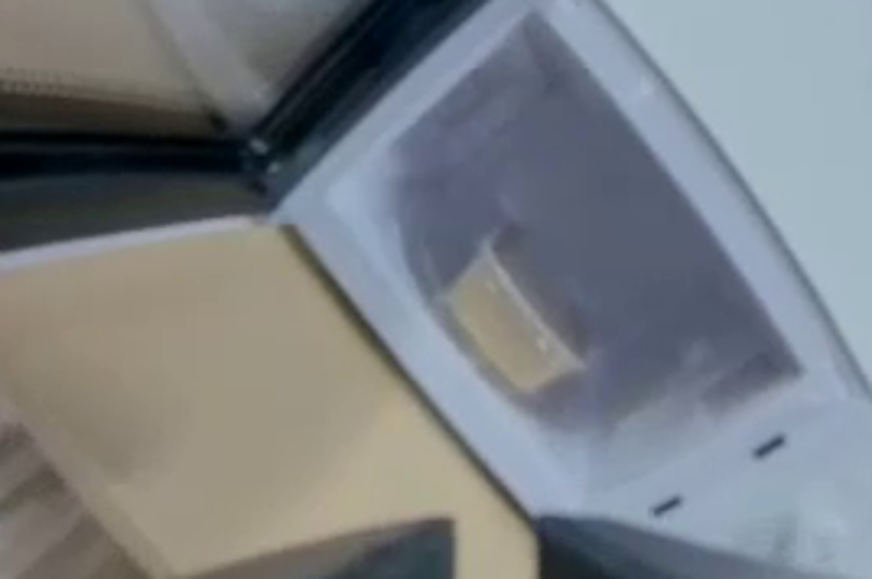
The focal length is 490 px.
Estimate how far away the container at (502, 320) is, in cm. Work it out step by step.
True size ≈ 10.2 cm
Edge pixels: (463, 272), (551, 386)
Size in pixels = √((551 − 463)² + (386 − 272)²) = 144 px
Depth = focal length × true size ÷ size in pixels = 490 × 10.2 ÷ 144 = 34.7 cm
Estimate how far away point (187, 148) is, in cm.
19.7
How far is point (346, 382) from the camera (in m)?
0.283
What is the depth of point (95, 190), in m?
0.158
